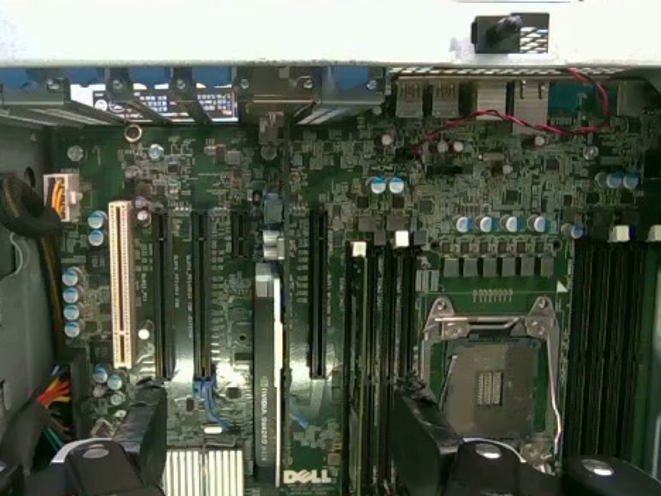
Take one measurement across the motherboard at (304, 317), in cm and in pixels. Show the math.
Physical size ≈ 31.1 cm
Edge pixels: (67, 320), (646, 313)
Size in the image = sqrt((646 - 67)^2 + (320 - 313)^2) = 579 px
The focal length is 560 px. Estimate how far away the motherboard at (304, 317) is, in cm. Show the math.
Distance = focal length * physical size / size in the image = 560 * 31.1 / 579 = 30.1 cm
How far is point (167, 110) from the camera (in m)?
0.221
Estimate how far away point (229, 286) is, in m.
0.296
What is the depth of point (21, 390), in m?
0.260
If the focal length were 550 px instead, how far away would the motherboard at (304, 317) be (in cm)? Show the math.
Distance = focal length * physical size / size in the image = 550 * 31.1 / 579 = 29.5 cm
